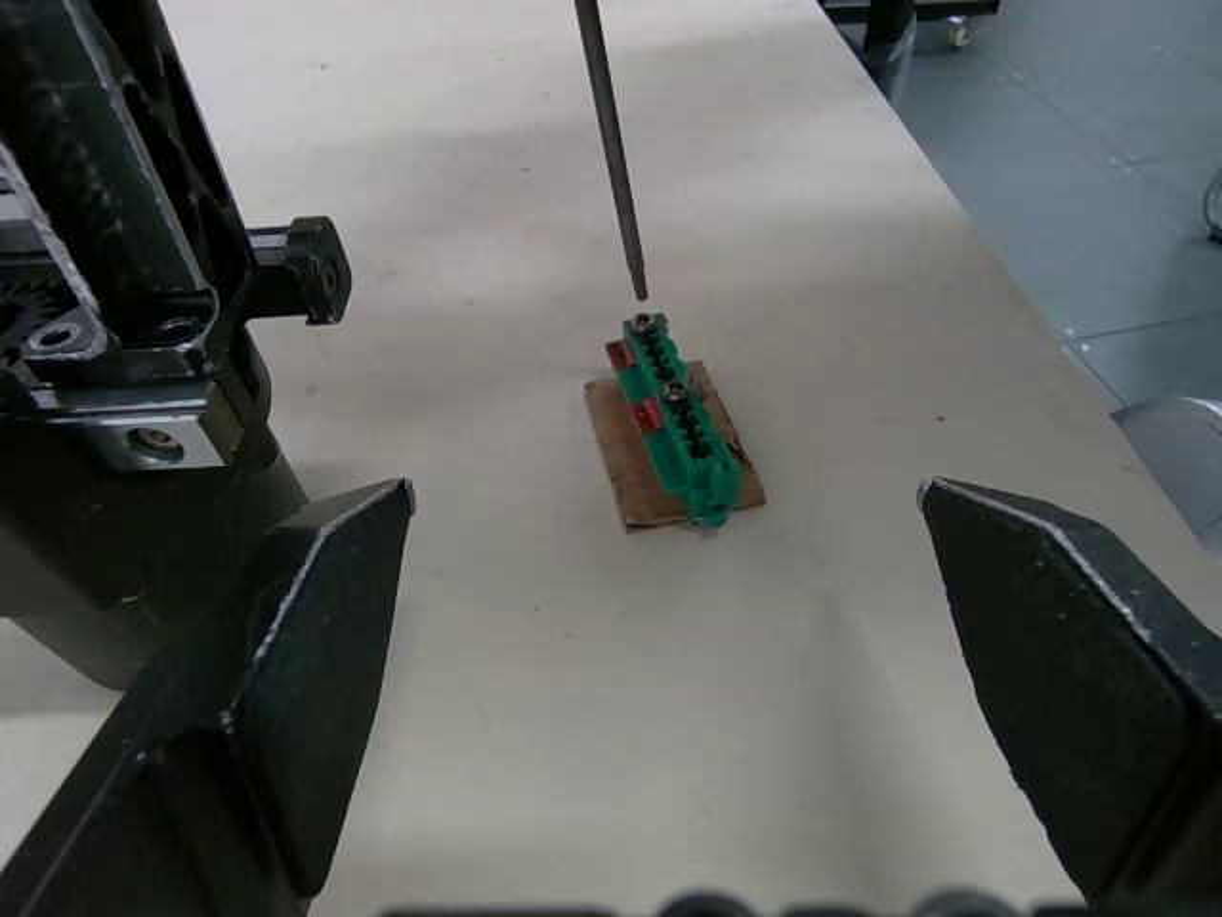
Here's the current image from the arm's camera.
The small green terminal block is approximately 0.013 metres in width.
